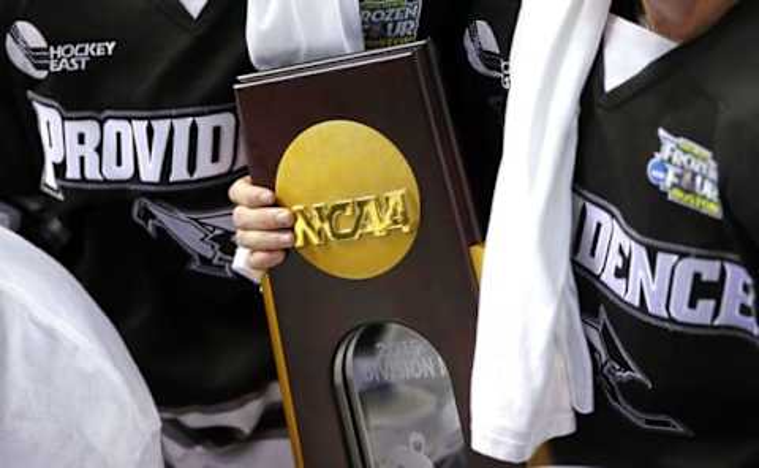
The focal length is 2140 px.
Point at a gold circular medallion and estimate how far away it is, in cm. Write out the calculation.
Pixel: (350, 200)
Opposite edges: (317, 124), (381, 272)
Size in pixels = √((381 - 317)² + (272 - 124)²) = 161 px
Actual size ≈ 14.7 cm
Distance = focal length × actual size / size in pixels = 2140 × 14.7 / 161 = 195.4 cm
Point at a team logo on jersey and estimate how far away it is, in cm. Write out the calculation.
Pixel: (136, 147)
Opposite edges: (43, 147), (239, 152)
Size in pixels = √((239 - 43)² + (152 - 147)²) = 196 px
Actual size ≈ 19.5 cm
Distance = focal length × actual size / size in pixels = 2140 × 19.5 / 196 = 212.9 cm
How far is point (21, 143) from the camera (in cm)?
222.0
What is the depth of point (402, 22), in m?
2.01
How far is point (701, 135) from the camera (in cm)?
169.5
